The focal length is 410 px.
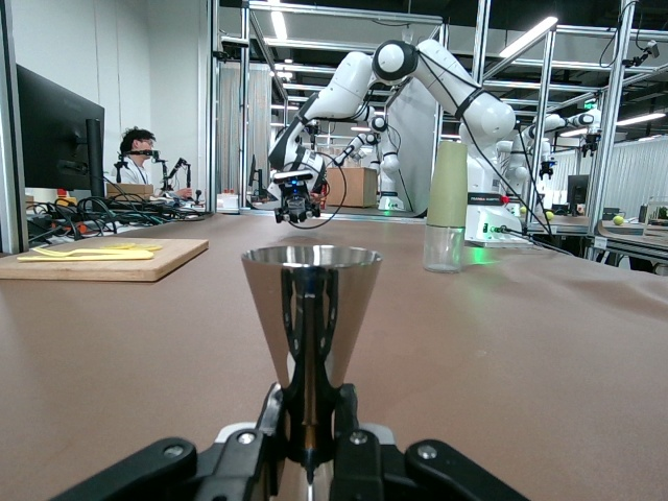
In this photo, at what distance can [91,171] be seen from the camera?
1.331 meters

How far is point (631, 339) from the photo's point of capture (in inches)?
15.93

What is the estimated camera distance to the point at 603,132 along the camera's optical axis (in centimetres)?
180.9

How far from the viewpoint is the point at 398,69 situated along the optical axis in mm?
1021

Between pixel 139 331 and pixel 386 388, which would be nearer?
pixel 386 388

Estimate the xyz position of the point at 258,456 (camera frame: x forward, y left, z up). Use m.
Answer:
(0.109, 0.022, -0.055)

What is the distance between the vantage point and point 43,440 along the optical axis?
0.207 meters

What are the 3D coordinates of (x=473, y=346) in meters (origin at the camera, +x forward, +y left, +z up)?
(0.369, -0.124, -0.083)

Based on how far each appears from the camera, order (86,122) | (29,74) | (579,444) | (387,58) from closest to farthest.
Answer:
(579,444) < (387,58) < (29,74) < (86,122)

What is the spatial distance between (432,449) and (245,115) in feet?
8.238

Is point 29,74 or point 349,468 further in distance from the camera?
point 29,74

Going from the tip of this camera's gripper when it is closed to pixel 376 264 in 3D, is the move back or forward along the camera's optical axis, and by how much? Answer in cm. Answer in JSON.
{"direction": "back", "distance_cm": 4.1}

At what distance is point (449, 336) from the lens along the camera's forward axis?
392mm

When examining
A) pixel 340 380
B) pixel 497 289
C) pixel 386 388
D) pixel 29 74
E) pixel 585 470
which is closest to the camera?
pixel 340 380

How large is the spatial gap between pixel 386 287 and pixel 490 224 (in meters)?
0.673

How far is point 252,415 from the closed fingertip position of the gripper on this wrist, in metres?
0.091

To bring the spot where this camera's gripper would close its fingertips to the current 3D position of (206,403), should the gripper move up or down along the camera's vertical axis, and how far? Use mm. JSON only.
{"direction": "down", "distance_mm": 30}

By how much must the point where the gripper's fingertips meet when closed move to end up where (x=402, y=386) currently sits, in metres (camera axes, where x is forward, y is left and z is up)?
(0.121, -0.056, -0.031)

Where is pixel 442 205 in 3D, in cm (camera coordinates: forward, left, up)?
(72.1, -18.6, 8.9)

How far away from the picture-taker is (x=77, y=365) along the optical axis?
0.292 metres

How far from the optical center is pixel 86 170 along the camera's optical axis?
1385 mm

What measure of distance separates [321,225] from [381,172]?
1.704m

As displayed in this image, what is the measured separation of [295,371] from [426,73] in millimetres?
1070

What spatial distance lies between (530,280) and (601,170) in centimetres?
148.4

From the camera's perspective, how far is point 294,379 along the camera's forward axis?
124 millimetres

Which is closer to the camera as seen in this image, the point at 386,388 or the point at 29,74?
the point at 386,388

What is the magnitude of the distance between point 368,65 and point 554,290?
802 mm
